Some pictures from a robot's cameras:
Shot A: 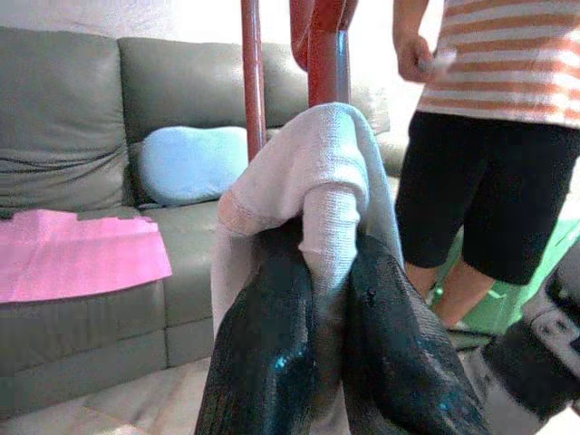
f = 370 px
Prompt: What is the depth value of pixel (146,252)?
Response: 94.4 cm

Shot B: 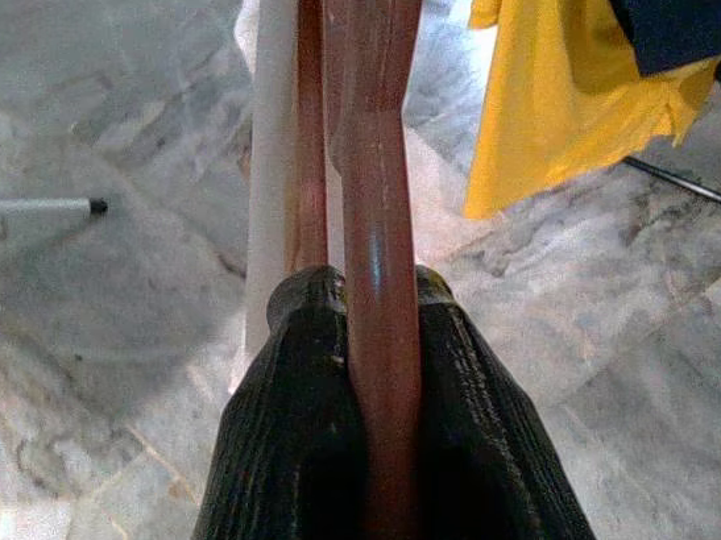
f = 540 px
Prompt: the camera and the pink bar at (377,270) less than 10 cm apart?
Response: yes

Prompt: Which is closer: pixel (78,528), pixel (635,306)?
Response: pixel (78,528)

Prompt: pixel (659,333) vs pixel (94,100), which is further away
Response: pixel (94,100)

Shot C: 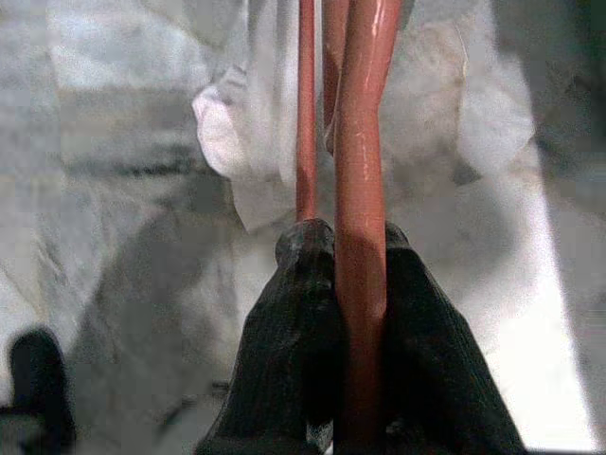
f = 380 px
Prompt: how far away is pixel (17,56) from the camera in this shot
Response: 68.0 cm

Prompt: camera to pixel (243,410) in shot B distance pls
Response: 6.1 cm

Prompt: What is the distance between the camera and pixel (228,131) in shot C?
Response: 66.2 cm

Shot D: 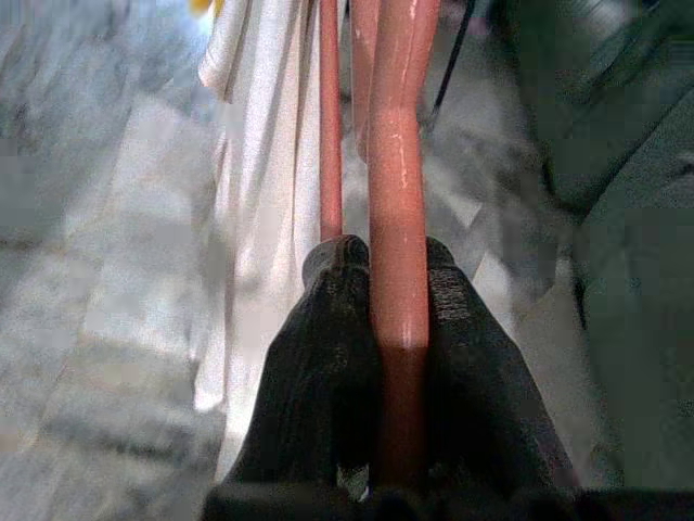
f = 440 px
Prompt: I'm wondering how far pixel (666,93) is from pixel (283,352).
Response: 108.1 cm

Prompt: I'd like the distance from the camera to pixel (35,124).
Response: 97.3 cm

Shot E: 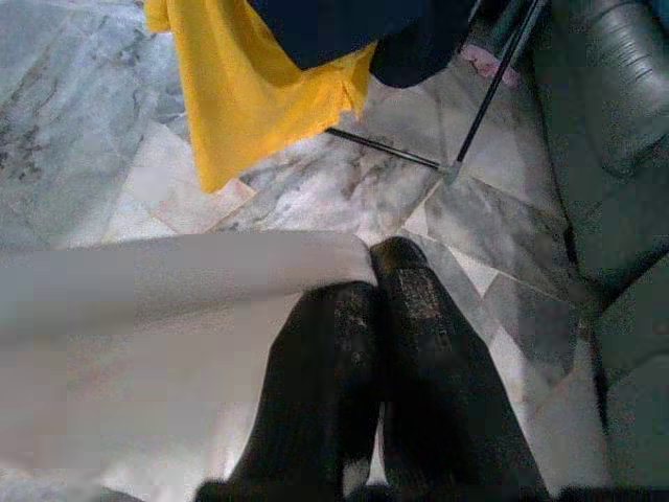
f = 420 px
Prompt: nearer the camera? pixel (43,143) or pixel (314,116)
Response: pixel (314,116)

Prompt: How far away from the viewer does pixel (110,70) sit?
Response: 108.8 cm

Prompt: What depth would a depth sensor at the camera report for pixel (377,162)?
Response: 112.9 cm

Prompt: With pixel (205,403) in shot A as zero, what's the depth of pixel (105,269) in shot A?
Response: 81.4 cm

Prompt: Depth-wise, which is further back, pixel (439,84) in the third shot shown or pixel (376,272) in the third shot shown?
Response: pixel (439,84) in the third shot shown

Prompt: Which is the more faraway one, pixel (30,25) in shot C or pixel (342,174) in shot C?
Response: pixel (30,25) in shot C

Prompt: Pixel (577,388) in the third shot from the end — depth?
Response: 65.2 cm

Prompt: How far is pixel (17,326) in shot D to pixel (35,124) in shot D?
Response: 50.3 cm

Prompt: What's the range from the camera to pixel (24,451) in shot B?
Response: 71.6 cm

